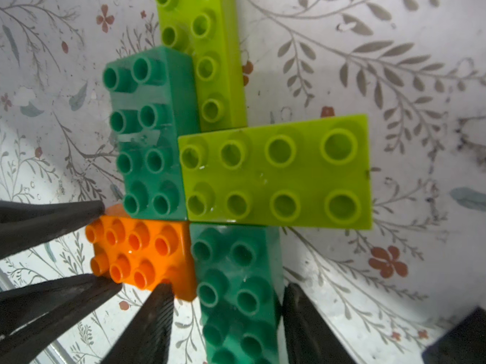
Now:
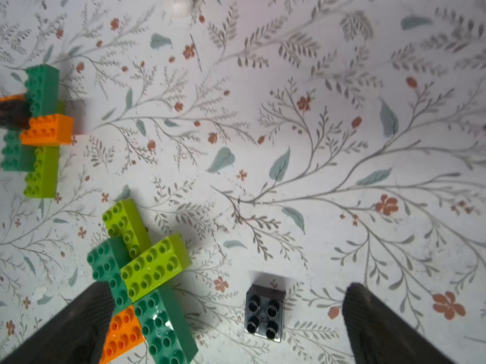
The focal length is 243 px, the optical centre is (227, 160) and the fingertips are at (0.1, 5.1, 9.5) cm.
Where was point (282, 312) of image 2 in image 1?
out of view
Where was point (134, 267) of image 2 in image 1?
[225, 150]
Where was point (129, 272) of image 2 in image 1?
[204, 155]
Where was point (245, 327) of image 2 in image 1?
out of view
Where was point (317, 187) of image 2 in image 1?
out of view
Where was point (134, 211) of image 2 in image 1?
[231, 5]
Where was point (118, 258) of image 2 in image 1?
[177, 108]
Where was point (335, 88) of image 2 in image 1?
out of view
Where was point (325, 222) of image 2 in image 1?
out of view
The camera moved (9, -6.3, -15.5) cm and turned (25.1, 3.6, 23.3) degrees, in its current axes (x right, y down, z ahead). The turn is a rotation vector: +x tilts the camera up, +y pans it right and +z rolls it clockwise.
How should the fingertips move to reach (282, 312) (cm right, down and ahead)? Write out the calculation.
Same point in image 1: out of view, so can't triangulate
Depth ≈ 20.8 cm
Right of the camera ≈ 4.7 cm
Down from the camera ≈ 12.2 cm
Offset = (right, down, depth) - fingertips = (4.7, 12.2, 20.8) - (0.1, 5.1, 9.5) = (4.6, 7.1, 11.3) cm
Between the fingers? no
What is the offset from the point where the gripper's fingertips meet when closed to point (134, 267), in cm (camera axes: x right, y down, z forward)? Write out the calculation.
Same point in image 1: (225, 150)
Lens distortion: small
Without the rotation = (225, 150) rotated by (-25.1, -3.6, -23.3) degrees = (228, 264)
Shift in x = 228 - 134 = 94 px
Pixels from centre = 228 - 227 = 1 px
Depth = (focal length * move right - pixels from centre * move ahead) / shift = (243 * 9 - 1 * (-15.5)) / 94 = (2187 - (-15.5)) / 94 = 2202.5 / 94 = 23.4 cm
Right of the camera ≈ -9.0 cm
Down from the camera ≈ 9.7 cm
Offset = (right, down, depth) - fingertips = (-9.0, 9.7, 23.4) - (0.1, 5.1, 9.5) = (-9.1, 4.6, 13.9) cm
Between the fingers? no
